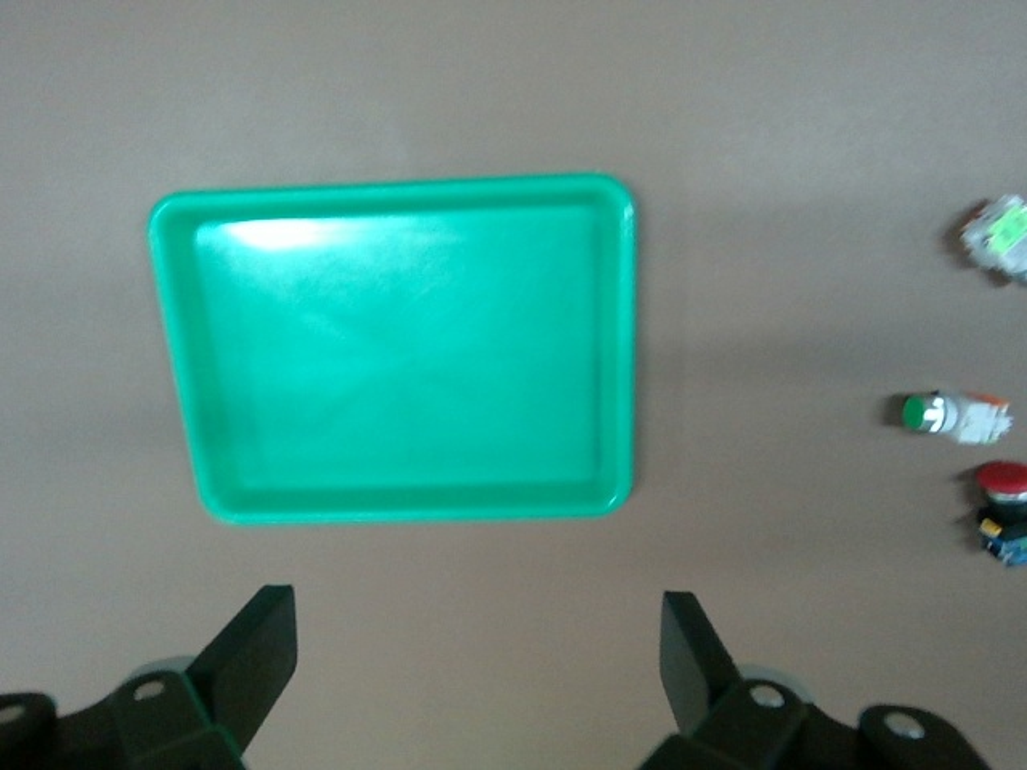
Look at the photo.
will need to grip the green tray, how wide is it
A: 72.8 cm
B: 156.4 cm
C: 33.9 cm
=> C
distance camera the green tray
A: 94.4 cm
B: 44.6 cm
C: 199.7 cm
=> B
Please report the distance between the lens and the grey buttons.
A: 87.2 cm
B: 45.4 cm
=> B
